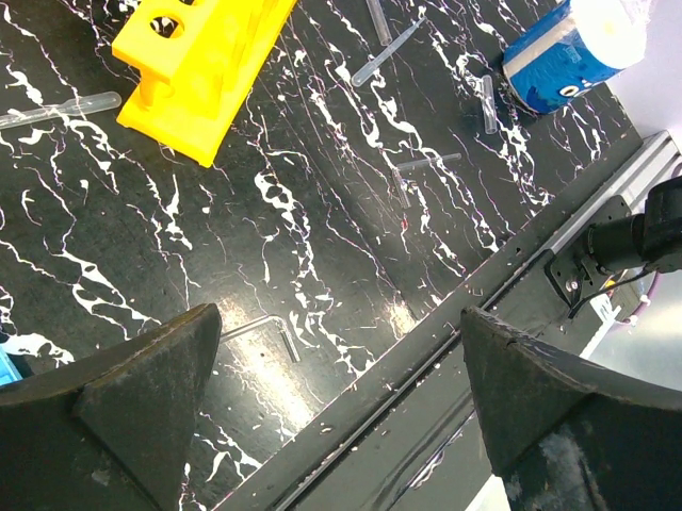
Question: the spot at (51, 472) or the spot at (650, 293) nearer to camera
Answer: spot at (51, 472)

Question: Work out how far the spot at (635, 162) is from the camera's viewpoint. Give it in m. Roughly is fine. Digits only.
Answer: 0.63

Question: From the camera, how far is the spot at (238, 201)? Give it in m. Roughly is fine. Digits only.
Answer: 0.36

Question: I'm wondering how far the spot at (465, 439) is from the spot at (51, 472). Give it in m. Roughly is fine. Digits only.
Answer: 0.40

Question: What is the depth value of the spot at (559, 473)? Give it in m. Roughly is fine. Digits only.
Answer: 0.08

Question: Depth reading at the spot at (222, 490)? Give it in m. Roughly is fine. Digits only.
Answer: 0.31

